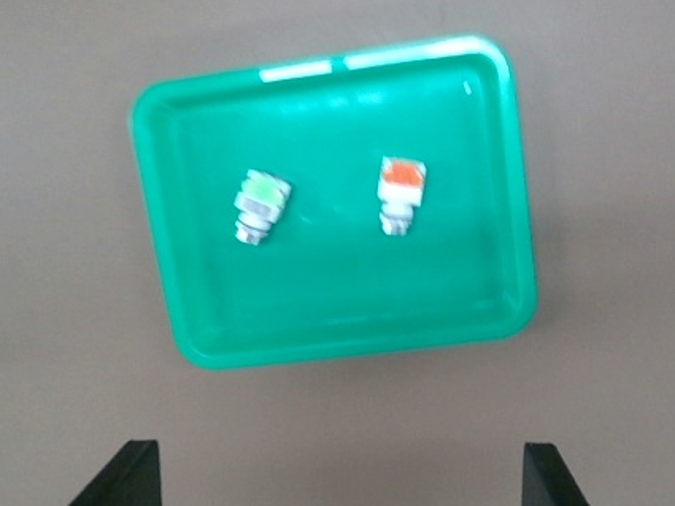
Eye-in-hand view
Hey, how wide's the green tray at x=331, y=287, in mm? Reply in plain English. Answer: The green tray at x=331, y=287 is approximately 330 mm in width.
